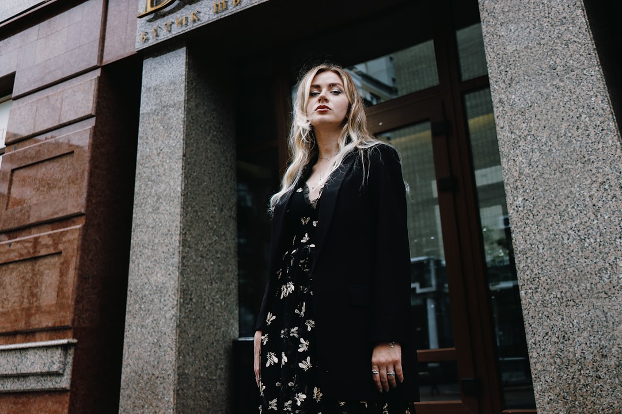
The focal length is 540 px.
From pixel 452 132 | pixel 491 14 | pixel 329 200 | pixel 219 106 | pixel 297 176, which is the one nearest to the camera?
pixel 329 200

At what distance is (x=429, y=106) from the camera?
15.0 feet

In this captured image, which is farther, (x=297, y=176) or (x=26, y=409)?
(x=26, y=409)

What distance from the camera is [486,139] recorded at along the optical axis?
479 centimetres

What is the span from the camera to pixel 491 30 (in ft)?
11.6

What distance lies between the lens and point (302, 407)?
2.28m

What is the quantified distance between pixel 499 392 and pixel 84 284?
145 inches

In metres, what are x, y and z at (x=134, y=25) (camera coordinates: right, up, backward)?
(-1.83, 1.88, -5.61)

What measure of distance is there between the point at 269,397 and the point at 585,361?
5.26 feet

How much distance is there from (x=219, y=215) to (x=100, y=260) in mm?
1267

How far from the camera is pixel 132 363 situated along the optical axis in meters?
4.54

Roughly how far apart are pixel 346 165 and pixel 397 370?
97cm

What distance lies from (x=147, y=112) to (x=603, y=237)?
407 cm

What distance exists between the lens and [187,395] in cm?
434

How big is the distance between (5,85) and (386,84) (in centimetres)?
479

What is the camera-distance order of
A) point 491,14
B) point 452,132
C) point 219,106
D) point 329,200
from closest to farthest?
point 329,200
point 491,14
point 452,132
point 219,106

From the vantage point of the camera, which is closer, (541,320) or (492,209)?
(541,320)

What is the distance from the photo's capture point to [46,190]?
5586mm

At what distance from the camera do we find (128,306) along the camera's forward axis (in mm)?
4727

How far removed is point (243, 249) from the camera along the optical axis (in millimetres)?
5375

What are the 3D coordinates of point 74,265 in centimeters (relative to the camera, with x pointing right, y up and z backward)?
(-221, -55, -505)

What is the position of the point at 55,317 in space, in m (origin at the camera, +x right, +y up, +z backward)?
(-2.37, -1.02, -5.01)

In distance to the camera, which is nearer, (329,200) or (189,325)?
(329,200)
